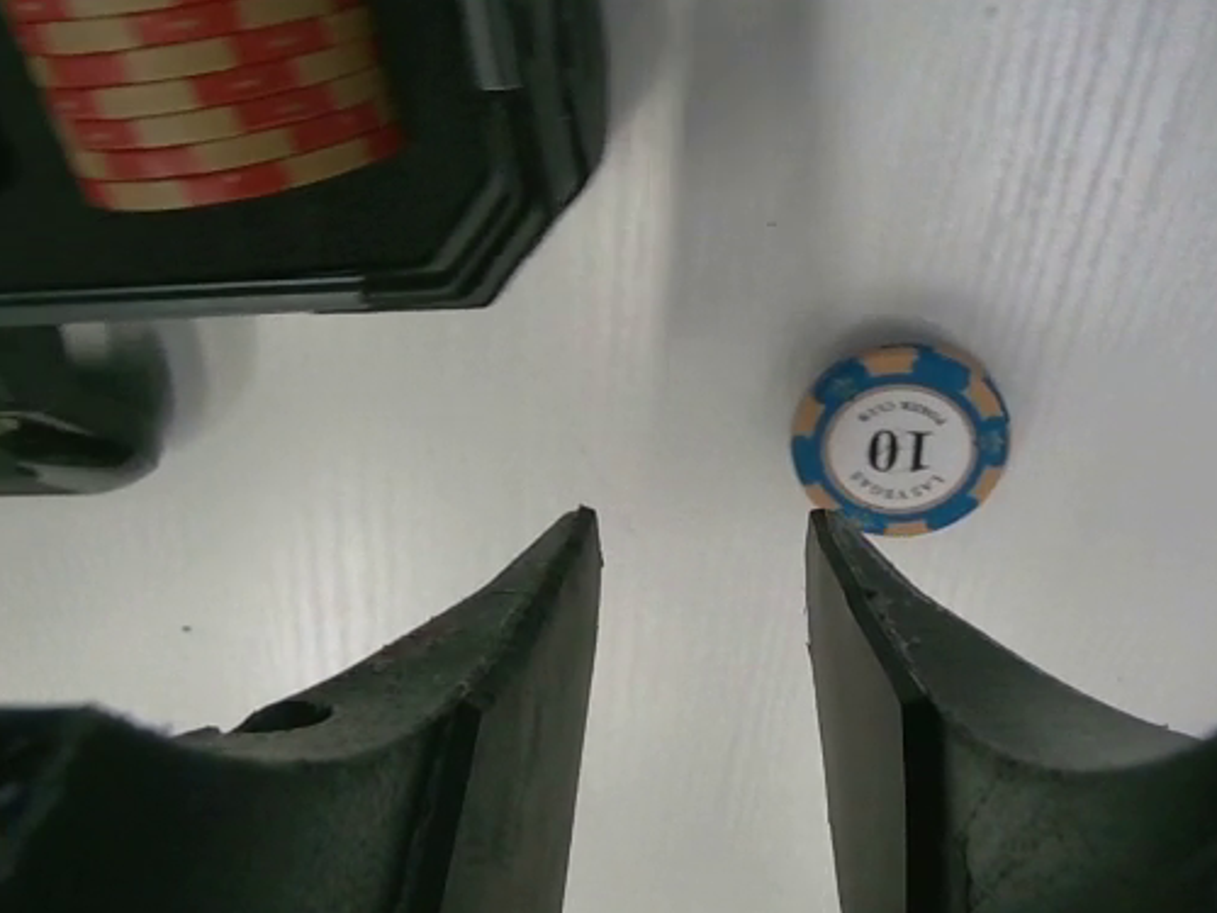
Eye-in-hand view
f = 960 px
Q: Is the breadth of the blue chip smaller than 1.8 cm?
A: No.
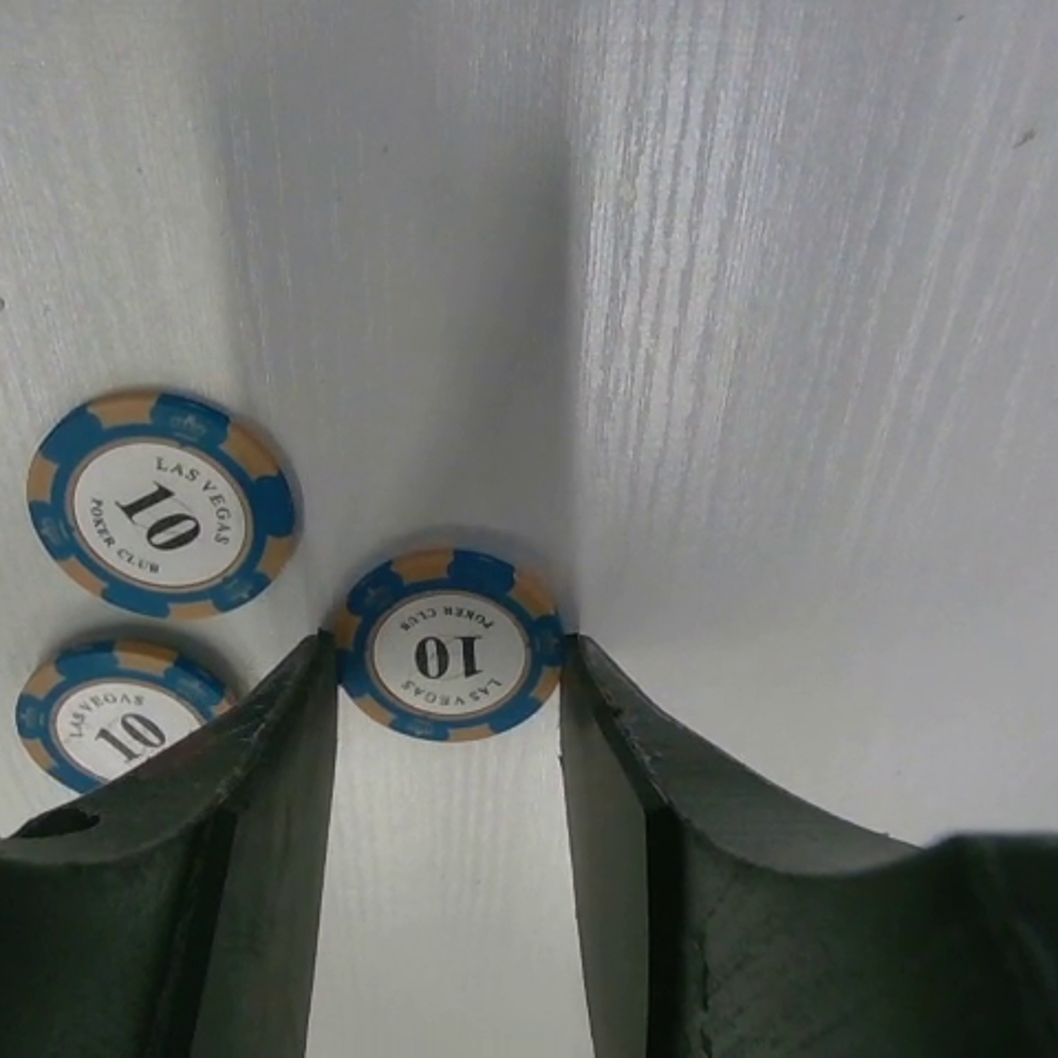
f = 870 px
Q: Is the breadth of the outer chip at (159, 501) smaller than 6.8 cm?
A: Yes.
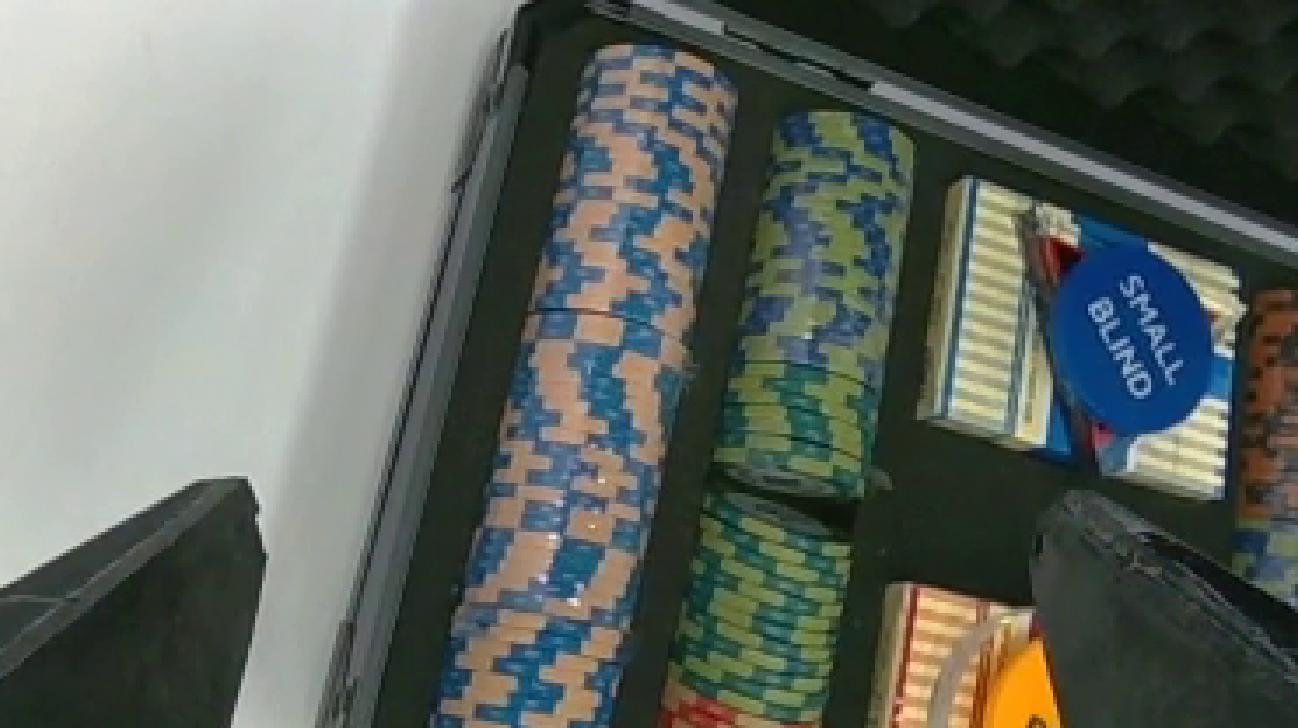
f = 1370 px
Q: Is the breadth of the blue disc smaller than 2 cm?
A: No.
